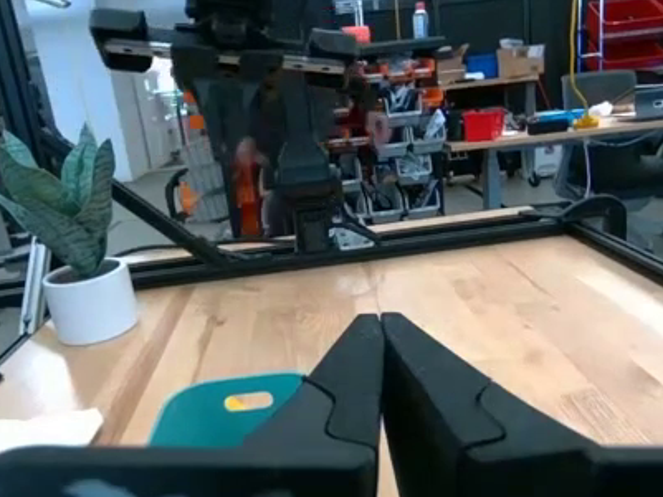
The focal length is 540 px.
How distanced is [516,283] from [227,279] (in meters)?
0.37

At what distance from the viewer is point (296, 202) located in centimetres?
73.3

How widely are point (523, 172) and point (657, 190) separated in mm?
1085

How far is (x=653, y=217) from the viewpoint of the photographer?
306.7cm

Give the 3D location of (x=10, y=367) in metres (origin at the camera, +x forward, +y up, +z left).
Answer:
(0.552, -0.123, 0.331)

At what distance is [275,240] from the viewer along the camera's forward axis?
31.83 inches

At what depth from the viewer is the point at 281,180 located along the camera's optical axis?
0.71m

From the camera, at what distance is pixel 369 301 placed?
60.8 centimetres

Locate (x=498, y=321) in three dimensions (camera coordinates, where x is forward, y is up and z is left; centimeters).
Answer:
(52.5, -7.0, -16.1)

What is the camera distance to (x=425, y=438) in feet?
0.24

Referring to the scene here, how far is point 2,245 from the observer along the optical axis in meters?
3.20

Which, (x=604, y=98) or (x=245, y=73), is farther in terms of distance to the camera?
(x=604, y=98)

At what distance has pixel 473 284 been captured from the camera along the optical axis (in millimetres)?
616

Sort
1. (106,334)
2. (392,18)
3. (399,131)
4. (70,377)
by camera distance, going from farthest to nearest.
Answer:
(392,18)
(399,131)
(106,334)
(70,377)

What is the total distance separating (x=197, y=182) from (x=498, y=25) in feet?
7.82

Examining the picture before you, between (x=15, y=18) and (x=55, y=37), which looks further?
(x=55, y=37)

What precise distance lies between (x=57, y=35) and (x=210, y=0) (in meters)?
4.78

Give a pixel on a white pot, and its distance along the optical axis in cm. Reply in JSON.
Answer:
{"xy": [93, 306], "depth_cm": 57.8}
